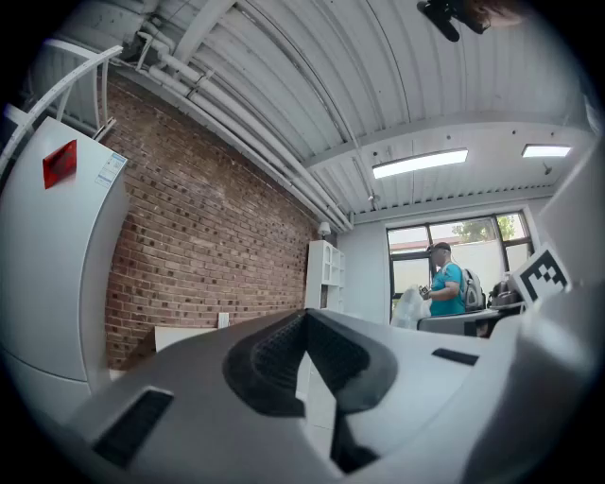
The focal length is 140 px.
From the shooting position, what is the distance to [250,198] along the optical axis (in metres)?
1.445

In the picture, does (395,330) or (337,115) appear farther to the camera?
(337,115)

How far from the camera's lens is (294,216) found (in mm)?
2066

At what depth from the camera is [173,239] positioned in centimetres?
83.5

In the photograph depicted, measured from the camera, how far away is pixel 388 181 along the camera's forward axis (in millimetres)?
2039

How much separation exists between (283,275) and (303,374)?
111.4cm

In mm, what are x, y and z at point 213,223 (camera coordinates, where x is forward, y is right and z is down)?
(1106, -766, -157)

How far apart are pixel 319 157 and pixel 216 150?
3.921 feet

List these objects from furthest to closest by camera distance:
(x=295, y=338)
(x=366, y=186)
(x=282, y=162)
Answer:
(x=366, y=186)
(x=282, y=162)
(x=295, y=338)

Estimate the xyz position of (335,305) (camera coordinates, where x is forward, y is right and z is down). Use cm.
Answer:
(229.9, 55.8, 109.9)

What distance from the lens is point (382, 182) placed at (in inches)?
83.00

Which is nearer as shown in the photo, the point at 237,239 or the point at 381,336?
the point at 381,336

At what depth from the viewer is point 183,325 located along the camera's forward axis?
0.794 metres

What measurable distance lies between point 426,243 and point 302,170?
293.8 cm

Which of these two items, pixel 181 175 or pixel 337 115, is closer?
pixel 181 175

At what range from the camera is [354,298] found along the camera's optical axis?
8.696 ft

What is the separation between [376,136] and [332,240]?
7.072 feet

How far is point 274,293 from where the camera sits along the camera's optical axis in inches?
63.19

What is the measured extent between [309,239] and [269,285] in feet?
3.476

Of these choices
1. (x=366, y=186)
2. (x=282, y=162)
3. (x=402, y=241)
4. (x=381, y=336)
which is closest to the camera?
(x=381, y=336)

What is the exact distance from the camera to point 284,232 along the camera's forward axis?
185.0cm

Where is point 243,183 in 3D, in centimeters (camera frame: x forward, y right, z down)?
(138.7, -62.4, -61.4)

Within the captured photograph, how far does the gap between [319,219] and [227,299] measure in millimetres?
2057
